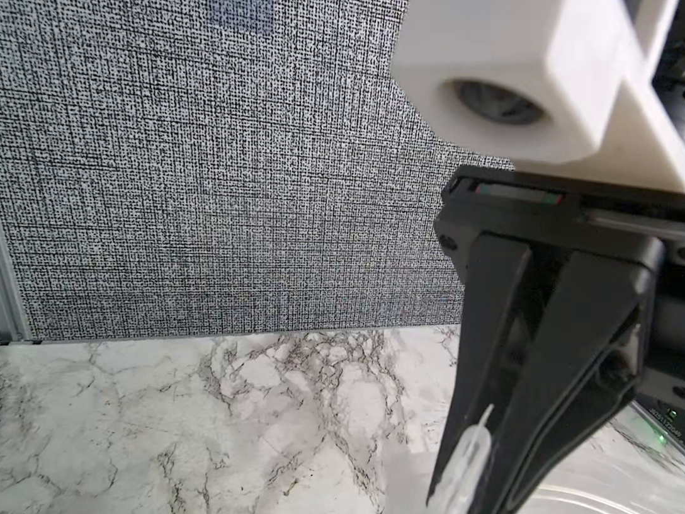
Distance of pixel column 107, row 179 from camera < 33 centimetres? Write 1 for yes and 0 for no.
0
